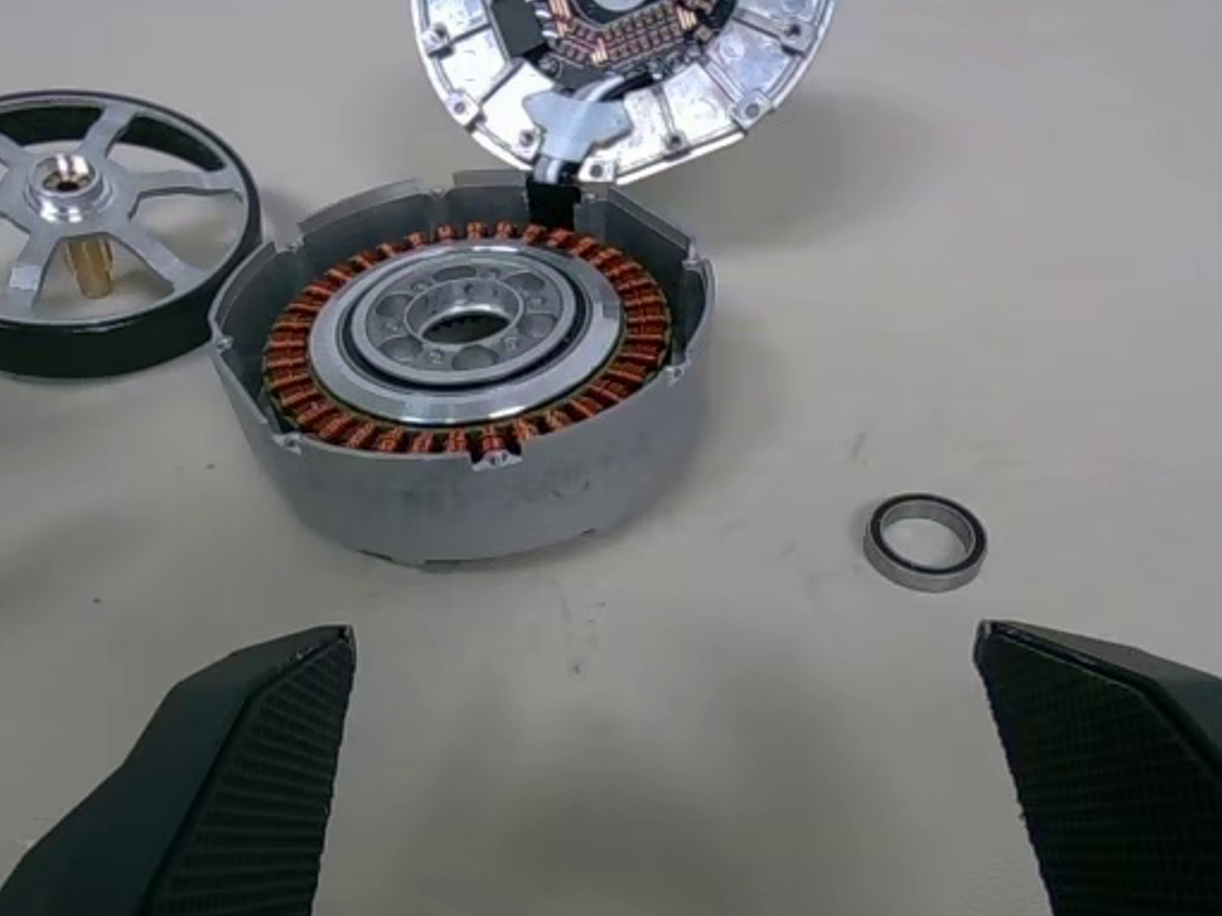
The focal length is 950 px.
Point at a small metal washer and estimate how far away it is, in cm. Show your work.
Pixel: (914, 505)
Edges: (870, 529), (983, 557)
Apparent size = √((983 − 870)² + (557 − 529)²) = 116 px
Real size ≈ 1.9 cm
Distance from the camera = focal length × real size ÷ apparent size = 950 × 1.9 ÷ 116 = 15.6 cm
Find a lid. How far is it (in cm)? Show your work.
Pixel: (611, 80)
Edges: (431, 78), (797, 78)
Apparent size = 797 − 431 = 366 px
Real size ≈ 7.9 cm
Distance from the camera = focal length × real size ÷ apparent size = 950 × 7.9 ÷ 366 = 20.5 cm
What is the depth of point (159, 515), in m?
0.186
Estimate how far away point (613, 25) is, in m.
0.204
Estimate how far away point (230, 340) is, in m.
0.172
